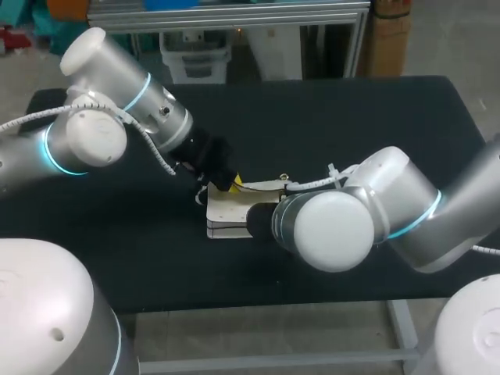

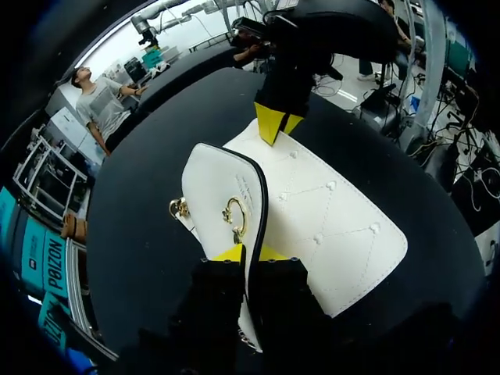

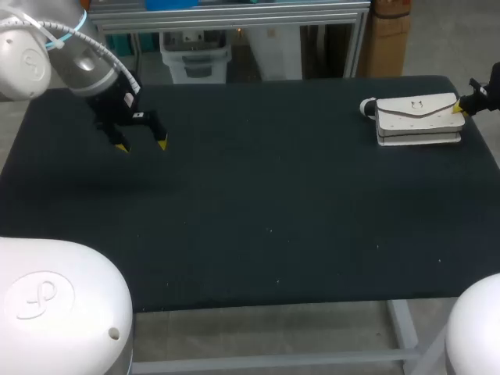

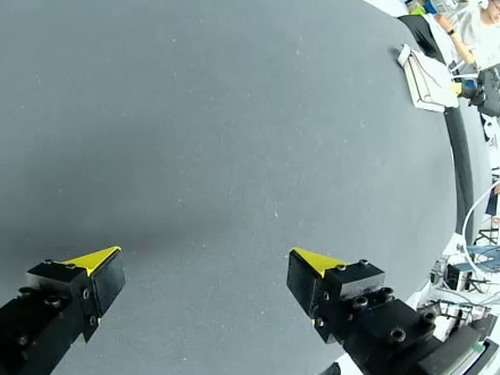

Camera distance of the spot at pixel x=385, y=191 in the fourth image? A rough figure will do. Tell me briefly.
Depth: 370 mm.

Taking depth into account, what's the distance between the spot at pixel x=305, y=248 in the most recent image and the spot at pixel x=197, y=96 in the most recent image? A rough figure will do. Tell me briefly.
My estimate is 219 mm.

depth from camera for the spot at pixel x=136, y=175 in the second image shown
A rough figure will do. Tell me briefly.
It's roughly 321 mm from the lens.

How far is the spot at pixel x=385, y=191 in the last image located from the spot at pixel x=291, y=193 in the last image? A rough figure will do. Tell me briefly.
Best guess: 206 mm.

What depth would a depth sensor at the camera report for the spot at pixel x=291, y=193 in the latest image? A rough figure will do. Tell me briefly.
It's 284 mm away.

